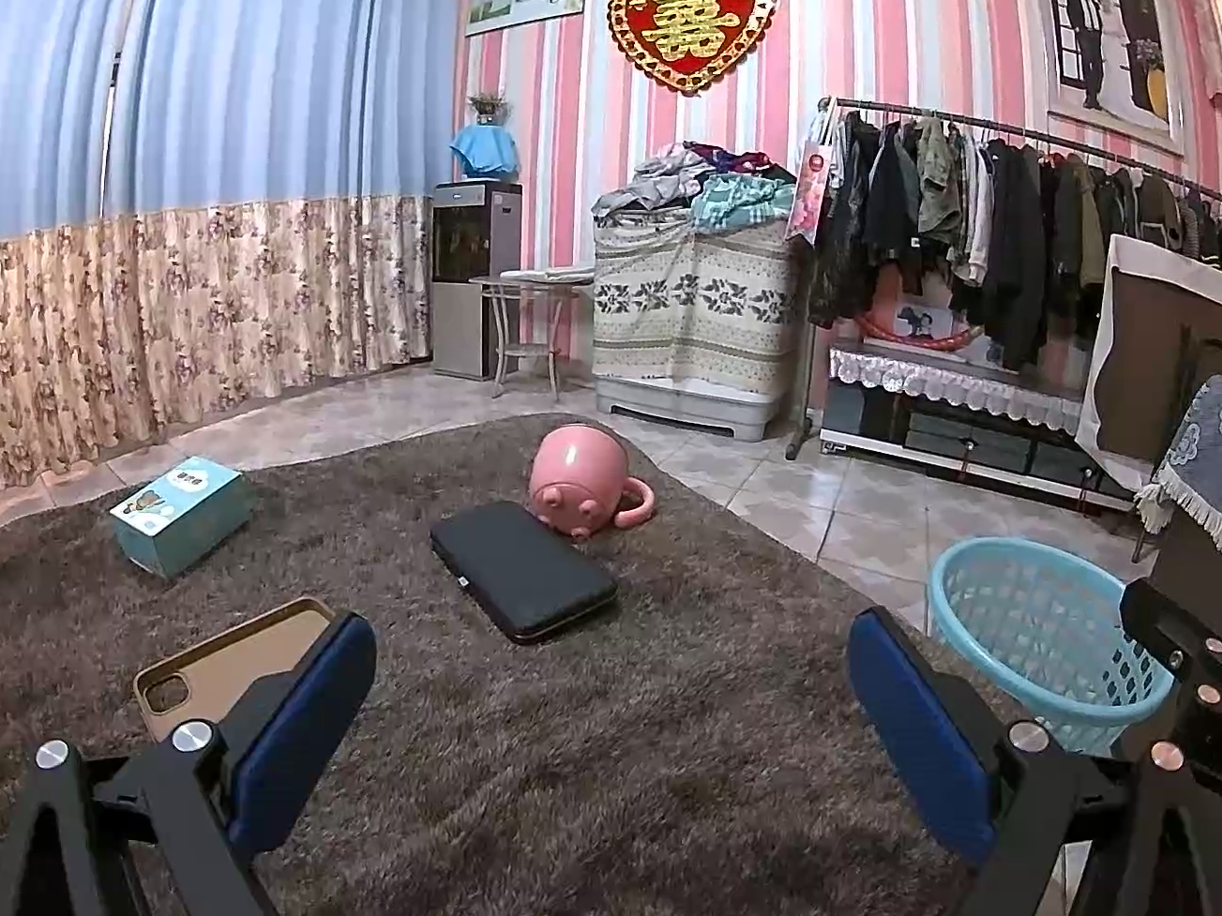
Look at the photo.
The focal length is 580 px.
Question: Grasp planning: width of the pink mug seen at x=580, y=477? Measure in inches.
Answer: 3.4 inches

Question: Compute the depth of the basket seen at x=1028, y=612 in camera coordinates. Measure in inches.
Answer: 17.7 inches

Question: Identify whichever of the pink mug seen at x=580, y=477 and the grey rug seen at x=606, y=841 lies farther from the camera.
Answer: the pink mug

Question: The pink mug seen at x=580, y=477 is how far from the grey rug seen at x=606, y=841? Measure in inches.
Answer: 10.9 inches

